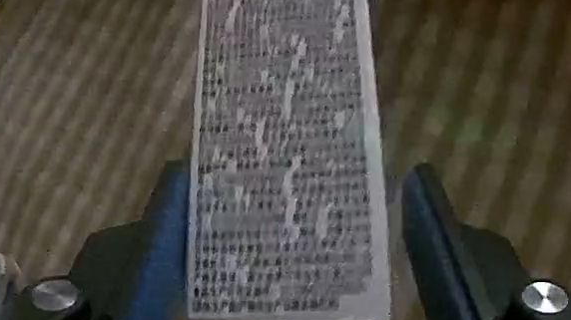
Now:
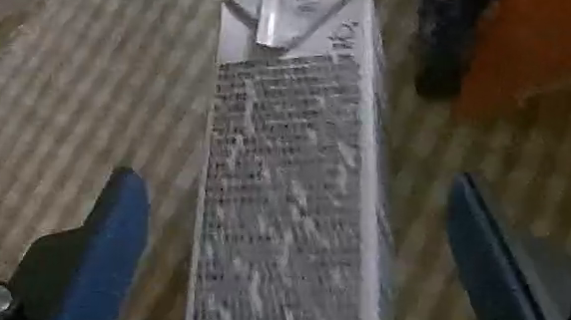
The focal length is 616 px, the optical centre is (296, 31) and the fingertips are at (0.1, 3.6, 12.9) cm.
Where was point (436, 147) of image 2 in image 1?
[413, 27]
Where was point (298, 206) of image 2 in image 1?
[298, 57]
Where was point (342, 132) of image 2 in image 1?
out of view
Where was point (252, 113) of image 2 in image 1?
out of view
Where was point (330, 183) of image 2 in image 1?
[328, 35]
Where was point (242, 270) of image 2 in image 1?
[245, 120]
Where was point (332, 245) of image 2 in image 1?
[333, 90]
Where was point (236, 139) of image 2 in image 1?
[233, 2]
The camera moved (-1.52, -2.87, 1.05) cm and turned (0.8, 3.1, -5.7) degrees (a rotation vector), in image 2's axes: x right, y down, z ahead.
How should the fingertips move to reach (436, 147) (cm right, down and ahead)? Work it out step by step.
In image 1: (413, 27)
Lens distortion: small
With the camera's turn undone = (413, 27) rotated by (-0.8, -3.1, 5.7) degrees = (378, 45)
Disparity in y = 45 - 147 = -102 px
Pixels from centre = 45 - 31 = 14 px
Depth = (focal length * move down - pixels from centre * move ahead) / disparity = (616 * (-2.87) - 14 * 1.05) / (-102) = (-1767.92 - 14.7) / (-102) = -1782.62 / (-102) = 17.5 cm
Right of the camera ~ 4.1 cm
Down from the camera ~ 3.4 cm
From the fingertips = (right, down, depth) - fingertips = (4.1, 3.4, 17.5) - (0.1, 3.6, 12.9) = (4.0, -0.2, 4.6) cm
Would the fingertips close on that exact spot? no
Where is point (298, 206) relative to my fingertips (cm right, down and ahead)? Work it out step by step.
In image 1: (298, 57)
Lens distortion: small
With the camera's turn undone = (298, 57) rotated by (-0.8, -3.1, 5.7) degrees = (262, 64)
Disparity in y = 64 - 206 = -142 px
Pixels from centre = 64 - 31 = 33 px
Depth = (focal length * move down - pixels from centre * move ahead) / disparity = (616 * (-2.87) - 33 * 1.05) / (-142) = (-1767.92 - 34.65) / (-142) = -1802.57 / (-142) = 12.7 cm
Right of the camera = (x - centre x) * depth / focal length = (298 - 296) * 12.7 / 616 = 0.0 cm
Down from the camera = (y - centre y) * depth / focal length = (206 - 31) * 12.7 / 616 = 3.6 cm
From the fingertips = (right, down, depth) - fingertips = (0.0, 3.6, 12.7) - (0.1, 3.6, 12.9) = (-0.1, 0.0, -0.2) cm
Would the fingertips close on that exact spot? yes
